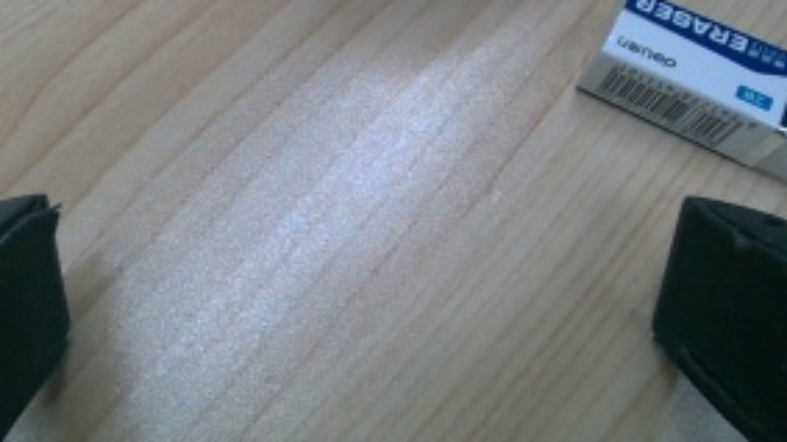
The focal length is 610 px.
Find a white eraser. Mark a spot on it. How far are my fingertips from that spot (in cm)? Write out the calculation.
Where the fingertips would meet: pixel (376, 239), depth ~ 11.2 cm
White eraser: pixel (724, 87), depth ~ 10.1 cm
Forward = object depth - fingertip depth = 10.1 - 11.2 = -1.1 cm
Right of the fingertips ~ 5.8 cm
Down from the fingertips ~ -2.6 cm
Distance = sqrt(forward**2 + right**2 + down**2) = sqrt((-1.1)**2 + 5.8**2 + (-2.6)**2) = 6.5 cm
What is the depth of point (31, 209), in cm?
7.8
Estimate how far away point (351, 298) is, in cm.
9.7
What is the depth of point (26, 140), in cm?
10.8
